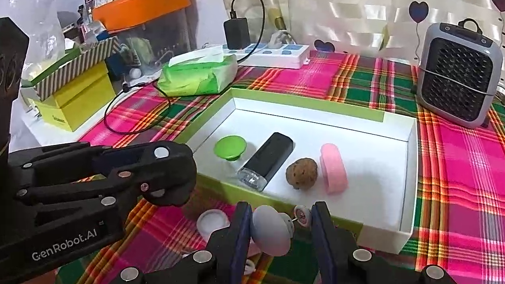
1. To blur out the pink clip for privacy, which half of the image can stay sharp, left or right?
left
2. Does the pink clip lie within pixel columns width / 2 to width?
yes
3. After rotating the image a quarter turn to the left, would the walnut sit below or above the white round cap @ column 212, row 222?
above
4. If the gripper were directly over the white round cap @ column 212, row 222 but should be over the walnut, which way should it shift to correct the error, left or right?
right
